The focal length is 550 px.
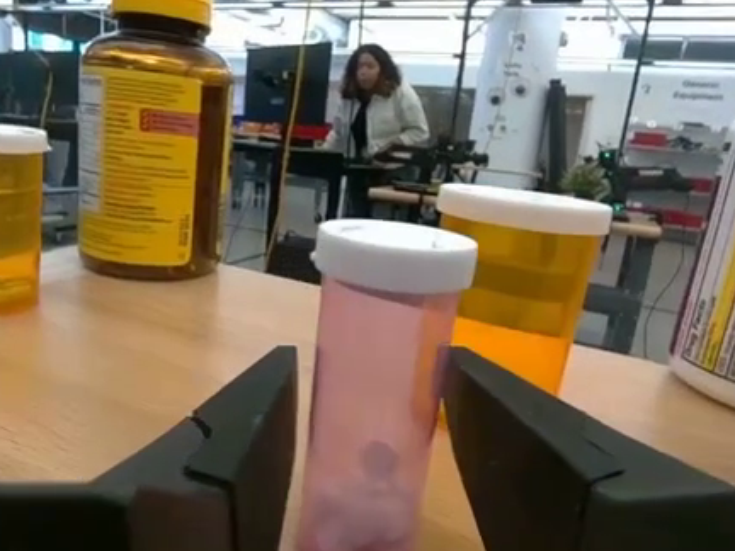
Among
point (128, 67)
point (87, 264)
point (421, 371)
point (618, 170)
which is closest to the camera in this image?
point (421, 371)

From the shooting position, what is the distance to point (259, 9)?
4.61 m

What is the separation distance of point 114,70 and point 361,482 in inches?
8.46

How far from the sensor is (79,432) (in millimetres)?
128

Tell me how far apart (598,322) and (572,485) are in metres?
3.41

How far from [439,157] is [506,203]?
3042 millimetres

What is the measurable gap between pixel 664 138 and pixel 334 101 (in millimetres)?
2583

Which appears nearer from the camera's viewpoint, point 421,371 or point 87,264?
point 421,371

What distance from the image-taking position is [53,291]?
22.3cm

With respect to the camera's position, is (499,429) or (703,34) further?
(703,34)

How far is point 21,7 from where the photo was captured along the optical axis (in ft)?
14.83

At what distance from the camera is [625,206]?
2.62 metres

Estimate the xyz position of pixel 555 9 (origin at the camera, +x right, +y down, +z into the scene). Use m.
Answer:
(1.336, -1.901, 4.003)

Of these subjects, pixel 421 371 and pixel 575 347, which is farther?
pixel 575 347

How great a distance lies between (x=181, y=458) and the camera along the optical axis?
61 millimetres

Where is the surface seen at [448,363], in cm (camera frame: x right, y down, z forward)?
(1.4, 1.6, 10.1)

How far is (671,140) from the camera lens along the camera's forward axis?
13.886ft

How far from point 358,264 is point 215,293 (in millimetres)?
181

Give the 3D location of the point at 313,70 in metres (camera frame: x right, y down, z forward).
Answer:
(-0.302, -1.143, 3.049)

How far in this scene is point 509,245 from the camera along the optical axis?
0.470 ft

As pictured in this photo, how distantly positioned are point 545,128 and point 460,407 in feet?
14.45

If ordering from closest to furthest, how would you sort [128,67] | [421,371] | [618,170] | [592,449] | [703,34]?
[592,449], [421,371], [128,67], [618,170], [703,34]

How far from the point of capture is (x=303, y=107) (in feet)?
10.25
